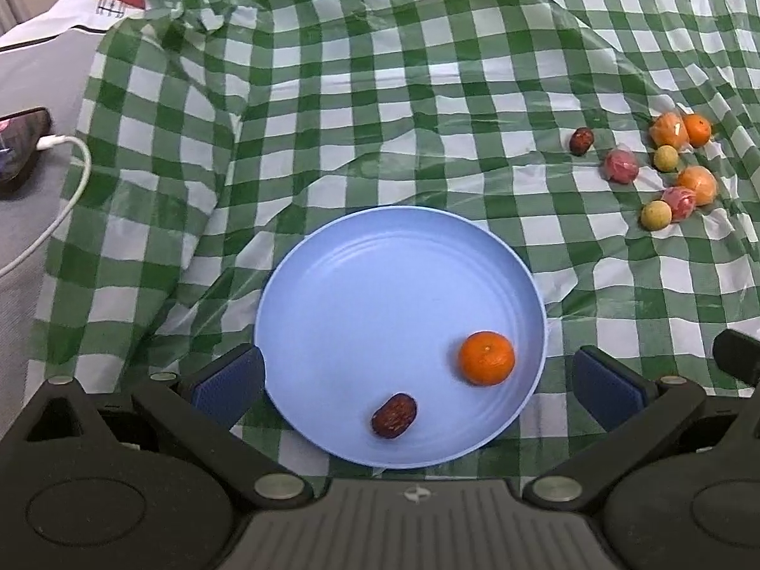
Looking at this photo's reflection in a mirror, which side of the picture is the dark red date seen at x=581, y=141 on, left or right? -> left
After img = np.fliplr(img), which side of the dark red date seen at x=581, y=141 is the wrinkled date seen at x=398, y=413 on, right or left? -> right
